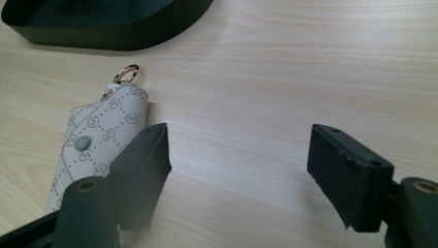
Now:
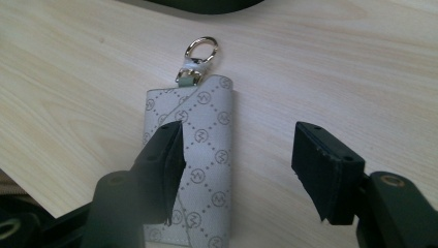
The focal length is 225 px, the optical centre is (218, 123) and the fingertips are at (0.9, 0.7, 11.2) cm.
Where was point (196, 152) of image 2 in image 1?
[102, 150]
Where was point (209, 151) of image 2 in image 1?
[114, 147]
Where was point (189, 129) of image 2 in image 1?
[99, 131]
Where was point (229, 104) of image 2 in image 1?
[139, 108]
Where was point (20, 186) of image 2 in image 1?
out of view
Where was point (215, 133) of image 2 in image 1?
[121, 131]
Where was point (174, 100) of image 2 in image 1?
[90, 111]
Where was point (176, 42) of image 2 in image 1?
[108, 75]
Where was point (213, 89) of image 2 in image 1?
[123, 96]
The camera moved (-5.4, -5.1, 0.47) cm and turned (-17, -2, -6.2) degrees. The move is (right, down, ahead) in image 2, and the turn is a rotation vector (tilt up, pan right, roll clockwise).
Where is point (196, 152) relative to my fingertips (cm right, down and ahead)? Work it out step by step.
In image 1: (102, 150)
Lens distortion: small
Corrected for the turn = (102, 150) rotated by (17, 2, 6.2) degrees = (111, 71)
Shift in x = 111 - 196 = -85 px
Pixels from centre = 111 - 218 = -107 px
Depth = (focal length · move right - pixels from centre · move ahead) / shift = (225 · (-5.4) - (-107) · 0.47) / (-85) = (-1215 - (-50.29)) / (-85) = -1164.71 / (-85) = 13.7 cm
Right of the camera = (x - centre x) · depth / focal length = (196 - 218) · 13.7 / 225 = -1.3 cm
Down from the camera = (y - centre y) · depth / focal length = (152 - 123) · 13.7 / 225 = 1.8 cm
Offset = (right, down, depth) - fingertips = (-1.3, 1.8, 13.7) - (0.9, 0.7, 11.2) = (-2.2, 1.1, 2.5) cm
Between the fingers? no
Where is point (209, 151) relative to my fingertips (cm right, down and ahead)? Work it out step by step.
In image 1: (114, 147)
Lens distortion: small
Corrected for the turn = (114, 147) rotated by (17, 2, 6.2) degrees = (123, 69)
Shift in x = 123 - 209 = -86 px
Pixels from centre = 123 - 218 = -95 px
Depth = (focal length · move right - pixels from centre · move ahead) / shift = (225 · (-5.4) - (-95) · 0.47) / (-86) = (-1215 - (-44.65)) / (-86) = -1170.35 / (-86) = 13.6 cm
Right of the camera = (x - centre x) · depth / focal length = (209 - 218) · 13.6 / 225 = -0.5 cm
Down from the camera = (y - centre y) · depth / focal length = (151 - 123) · 13.6 / 225 = 1.7 cm
Offset = (right, down, depth) - fingertips = (-0.5, 1.7, 13.6) - (0.9, 0.7, 11.2) = (-1.4, 1.0, 2.4) cm
Between the fingers? no
